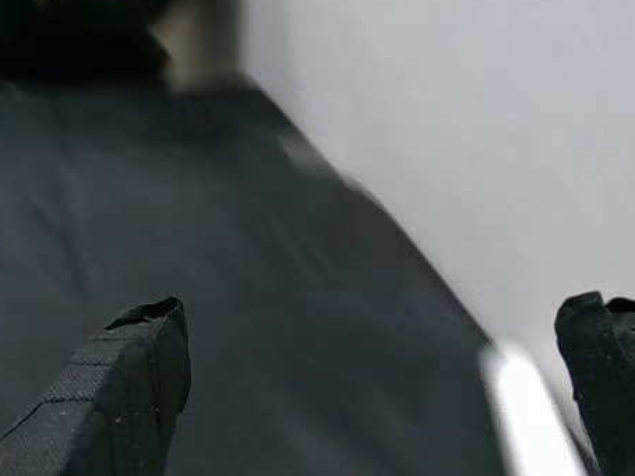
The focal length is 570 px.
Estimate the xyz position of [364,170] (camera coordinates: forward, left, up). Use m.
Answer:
(0.625, -0.052, 0.073)

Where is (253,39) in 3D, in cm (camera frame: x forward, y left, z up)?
(89.9, 10.0, 31.0)

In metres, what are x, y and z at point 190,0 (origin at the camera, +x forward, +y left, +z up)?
(0.822, 0.182, 0.339)

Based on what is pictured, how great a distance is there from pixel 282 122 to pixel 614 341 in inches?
26.70

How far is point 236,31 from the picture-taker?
841mm

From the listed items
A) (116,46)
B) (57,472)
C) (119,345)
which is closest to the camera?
(57,472)

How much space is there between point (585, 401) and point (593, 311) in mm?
15

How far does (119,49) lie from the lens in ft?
2.697

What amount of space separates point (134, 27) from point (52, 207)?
0.452 m

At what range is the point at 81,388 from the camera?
0.231 feet

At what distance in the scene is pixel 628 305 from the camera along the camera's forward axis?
9.7 cm

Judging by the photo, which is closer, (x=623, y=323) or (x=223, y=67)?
(x=623, y=323)

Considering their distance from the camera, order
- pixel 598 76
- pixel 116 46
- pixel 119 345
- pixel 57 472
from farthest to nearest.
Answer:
pixel 116 46 → pixel 598 76 → pixel 119 345 → pixel 57 472

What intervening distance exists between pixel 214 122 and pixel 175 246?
35.6 cm

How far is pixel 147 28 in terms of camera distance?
2.674 ft

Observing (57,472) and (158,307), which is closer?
(57,472)

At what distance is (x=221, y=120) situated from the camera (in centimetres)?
73.7

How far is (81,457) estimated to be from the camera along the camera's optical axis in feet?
0.205

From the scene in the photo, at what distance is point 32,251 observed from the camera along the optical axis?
0.396 m

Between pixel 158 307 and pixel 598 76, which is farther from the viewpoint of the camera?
pixel 598 76

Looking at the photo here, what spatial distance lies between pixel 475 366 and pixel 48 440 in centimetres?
29.6

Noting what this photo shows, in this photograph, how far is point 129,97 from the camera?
0.780 meters

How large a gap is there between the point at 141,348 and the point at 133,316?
1.3 cm
